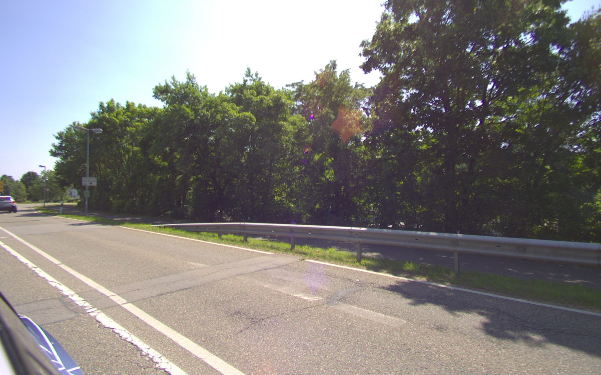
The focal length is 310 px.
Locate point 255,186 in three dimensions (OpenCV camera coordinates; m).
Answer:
(-2.26, -0.01, 17.56)

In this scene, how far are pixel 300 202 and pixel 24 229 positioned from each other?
12.6m

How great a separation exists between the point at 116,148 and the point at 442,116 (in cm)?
3448

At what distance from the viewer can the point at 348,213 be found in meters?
15.0

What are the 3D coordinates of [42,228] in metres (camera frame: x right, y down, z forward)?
(-10.83, 1.74, 13.36)

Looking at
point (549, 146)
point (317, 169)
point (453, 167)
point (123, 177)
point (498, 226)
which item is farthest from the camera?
point (123, 177)

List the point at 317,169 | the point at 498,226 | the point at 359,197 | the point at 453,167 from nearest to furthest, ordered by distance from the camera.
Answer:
the point at 498,226 < the point at 453,167 < the point at 317,169 < the point at 359,197

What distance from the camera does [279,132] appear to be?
17170 mm

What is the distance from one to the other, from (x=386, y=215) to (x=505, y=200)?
419cm

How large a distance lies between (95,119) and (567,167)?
3524 centimetres

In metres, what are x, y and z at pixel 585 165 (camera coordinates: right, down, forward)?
(9.16, -0.66, 9.87)

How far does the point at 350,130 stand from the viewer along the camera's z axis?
44.8 ft

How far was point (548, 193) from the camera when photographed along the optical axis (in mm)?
8642

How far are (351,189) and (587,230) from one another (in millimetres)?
7706

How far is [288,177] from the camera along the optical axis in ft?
50.1

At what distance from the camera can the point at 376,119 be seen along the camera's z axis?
12654mm

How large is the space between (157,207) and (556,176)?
84.3 ft

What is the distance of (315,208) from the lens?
16.0 metres

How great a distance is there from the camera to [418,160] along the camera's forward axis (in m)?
10.6

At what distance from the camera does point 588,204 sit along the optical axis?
8.35m

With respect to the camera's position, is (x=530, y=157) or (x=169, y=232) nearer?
(x=530, y=157)

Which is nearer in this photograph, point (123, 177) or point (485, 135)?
point (485, 135)
